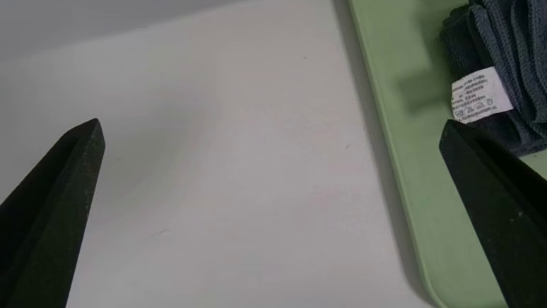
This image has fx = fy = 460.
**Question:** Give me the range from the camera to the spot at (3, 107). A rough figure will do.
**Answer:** About 0.28 m

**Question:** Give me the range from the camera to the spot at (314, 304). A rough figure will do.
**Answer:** About 0.28 m

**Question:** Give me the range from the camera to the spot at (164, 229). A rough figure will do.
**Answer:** About 0.28 m

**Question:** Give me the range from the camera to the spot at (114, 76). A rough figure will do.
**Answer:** About 0.28 m

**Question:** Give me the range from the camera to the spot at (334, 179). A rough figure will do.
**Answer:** About 0.28 m

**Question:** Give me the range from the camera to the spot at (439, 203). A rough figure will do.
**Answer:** About 0.28 m

